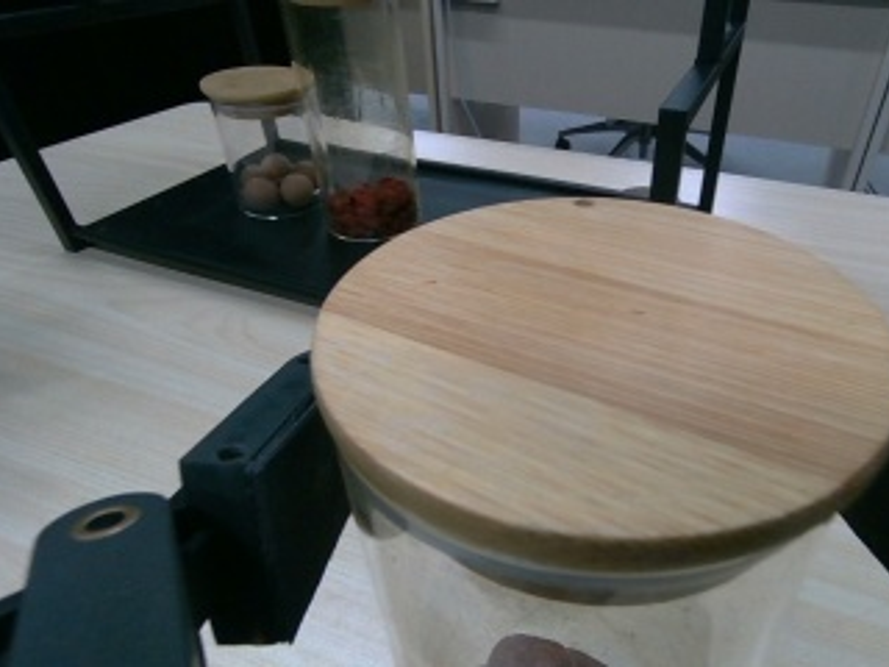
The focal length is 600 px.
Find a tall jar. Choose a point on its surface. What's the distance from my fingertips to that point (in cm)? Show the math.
Where the fingertips would meet: at (582, 380), depth ≈ 11.2 cm
Tall jar: at (343, 31), depth ≈ 32.6 cm
Ahead = object depth − fingertip depth = 32.6 − 11.2 = 21.4 cm
Right of the fingertips ≈ -11.3 cm
Down from the fingertips ≈ -17.4 cm
Total distance = √(ahead² + right² + down²) = √(21.4² + (-11.3)² + (-17.4)²) = 29.8 cm
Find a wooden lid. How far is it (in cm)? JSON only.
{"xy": [612, 390], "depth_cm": 6.2}
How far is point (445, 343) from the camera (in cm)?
6.9
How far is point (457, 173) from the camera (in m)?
0.485
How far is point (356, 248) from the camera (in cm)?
39.3
